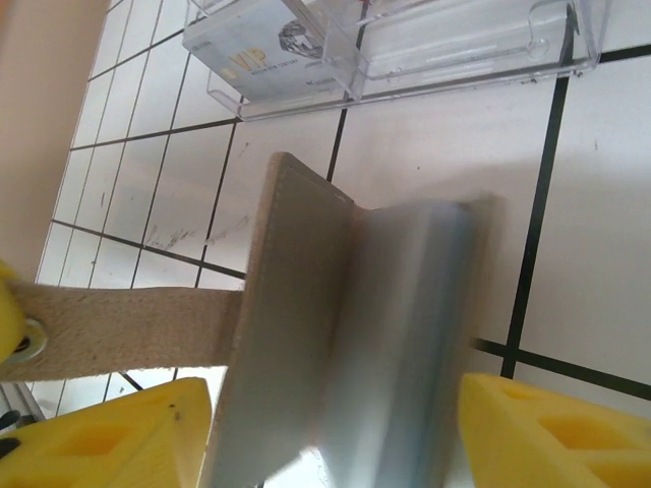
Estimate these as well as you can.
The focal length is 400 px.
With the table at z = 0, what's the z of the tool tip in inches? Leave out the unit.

2.6

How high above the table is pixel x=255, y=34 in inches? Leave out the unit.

1.8

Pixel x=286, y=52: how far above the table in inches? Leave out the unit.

1.2

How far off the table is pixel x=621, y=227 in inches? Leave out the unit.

0.0

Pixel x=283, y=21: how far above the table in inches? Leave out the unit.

1.8

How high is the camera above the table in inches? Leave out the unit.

5.6

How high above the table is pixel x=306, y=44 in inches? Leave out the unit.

1.2

